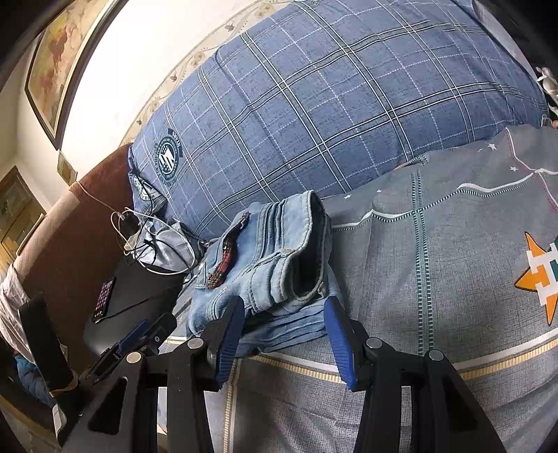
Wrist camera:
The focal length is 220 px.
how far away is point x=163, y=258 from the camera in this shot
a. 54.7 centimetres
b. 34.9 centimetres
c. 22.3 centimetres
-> a. 54.7 centimetres
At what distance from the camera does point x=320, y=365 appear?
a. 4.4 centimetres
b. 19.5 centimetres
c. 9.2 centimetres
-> b. 19.5 centimetres
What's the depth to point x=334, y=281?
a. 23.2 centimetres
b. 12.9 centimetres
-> a. 23.2 centimetres
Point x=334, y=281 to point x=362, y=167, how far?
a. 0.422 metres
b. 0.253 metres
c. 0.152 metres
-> b. 0.253 metres
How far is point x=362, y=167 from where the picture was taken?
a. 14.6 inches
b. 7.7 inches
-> a. 14.6 inches
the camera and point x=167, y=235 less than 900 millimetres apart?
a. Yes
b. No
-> a. Yes
